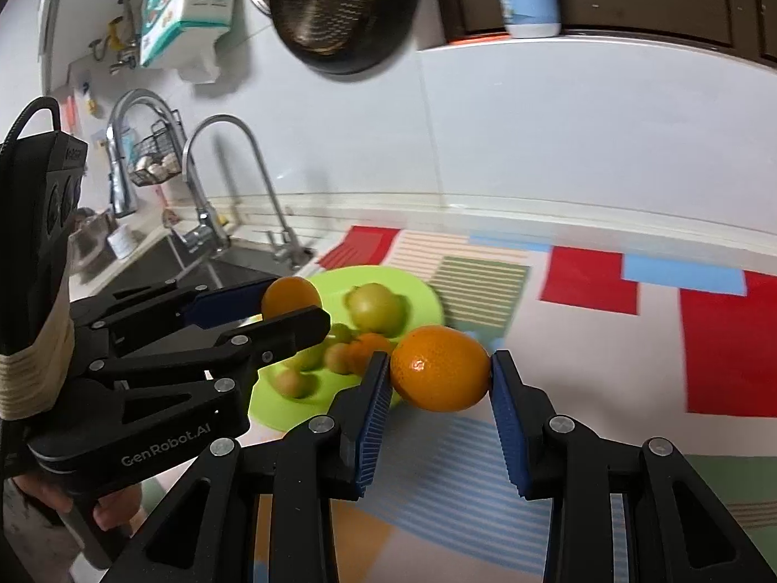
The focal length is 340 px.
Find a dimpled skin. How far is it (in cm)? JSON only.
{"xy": [439, 367], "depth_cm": 10.3}
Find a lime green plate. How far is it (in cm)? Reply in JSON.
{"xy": [273, 410], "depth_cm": 25.0}
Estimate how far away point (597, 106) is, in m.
0.293
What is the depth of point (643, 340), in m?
0.268
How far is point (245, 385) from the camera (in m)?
0.100
